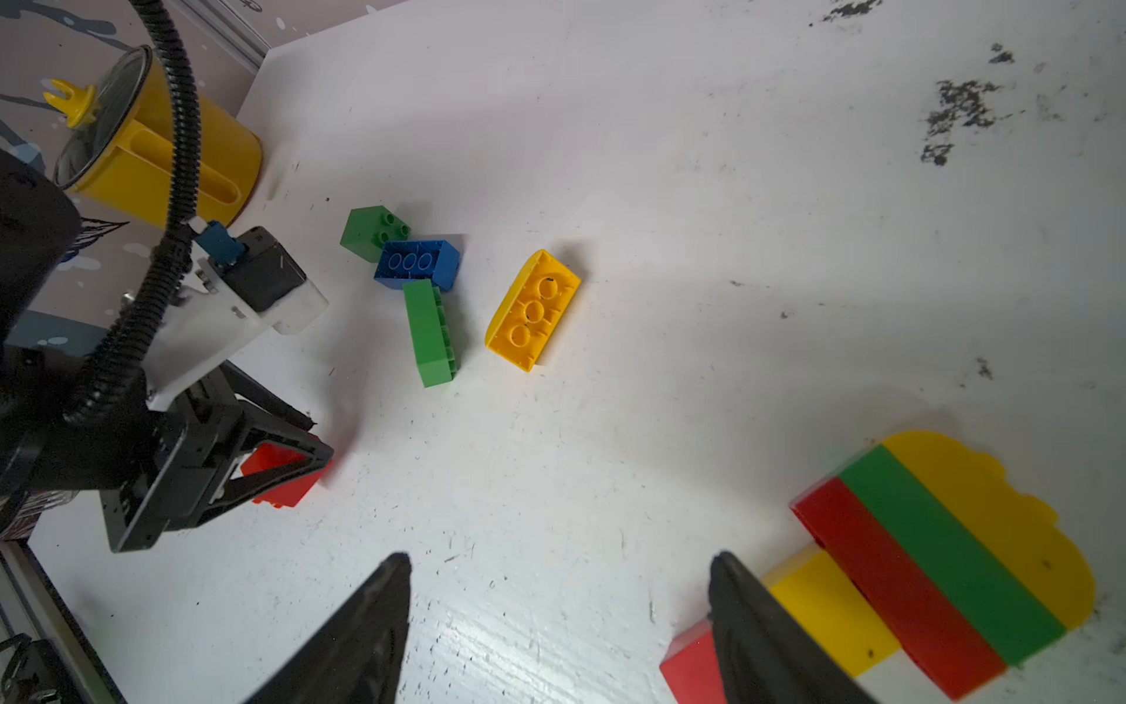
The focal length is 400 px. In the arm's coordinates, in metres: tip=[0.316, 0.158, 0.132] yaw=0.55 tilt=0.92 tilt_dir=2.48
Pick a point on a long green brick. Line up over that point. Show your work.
Long green brick: at (1018, 626)
Where the gripper would land: (663, 546)
Offset right in the image ≈ 0.112 m
Offset up in the image ≈ -0.016 m
Image right, in the arm's axes = (cos(yaw), sin(yaw)) = (cos(0.55), sin(0.55)) = (0.853, 0.523)
Image up, in the arm's axes = (-sin(yaw), cos(yaw)) = (-0.523, 0.853)
Move = offset right * image right + offset up * image up = 0.112 * (0.853, 0.523) + (-0.016) * (-0.523, 0.853) = (0.104, 0.045) m
Target = tip + move = (0.316, 0.158) + (0.104, 0.045) = (0.420, 0.203) m
Length of the move = sqrt(0.104^2 + 0.045^2) = 0.113 m
Lined up before the move (within 0.02 m)? 0.113 >= 0.02, so no
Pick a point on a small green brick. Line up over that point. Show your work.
Small green brick: at (373, 226)
Where the gripper would land: (663, 546)
Offset right in the image ≈ -0.205 m
Offset up in the image ≈ 0.214 m
Image right, in the arm's axes = (cos(yaw), sin(yaw)) = (cos(0.55), sin(0.55)) = (0.853, 0.523)
Image up, in the arm's axes = (-sin(yaw), cos(yaw)) = (-0.523, 0.853)
Move = offset right * image right + offset up * image up = -0.205 * (0.853, 0.523) + 0.214 * (-0.523, 0.853) = (-0.287, 0.075) m
Target = tip + move = (0.316, 0.158) + (-0.287, 0.075) = (0.029, 0.233) m
Length of the move = sqrt((-0.287)^2 + 0.075^2) = 0.297 m
Lined up before the move (within 0.02 m)? 0.297 >= 0.02, so no
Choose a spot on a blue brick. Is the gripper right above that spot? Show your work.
Blue brick: at (412, 260)
Where the gripper would land: (663, 546)
Offset right in the image ≈ -0.175 m
Offset up in the image ≈ 0.187 m
Image right, in the arm's axes = (cos(yaw), sin(yaw)) = (cos(0.55), sin(0.55)) = (0.853, 0.523)
Image up, in the arm's axes = (-sin(yaw), cos(yaw)) = (-0.523, 0.853)
Move = offset right * image right + offset up * image up = -0.175 * (0.853, 0.523) + 0.187 * (-0.523, 0.853) = (-0.247, 0.068) m
Target = tip + move = (0.316, 0.158) + (-0.247, 0.068) = (0.069, 0.226) m
Length of the move = sqrt((-0.247)^2 + 0.068^2) = 0.256 m
Lined up (within 0.02 m)? 0.256 >= 0.02, so no
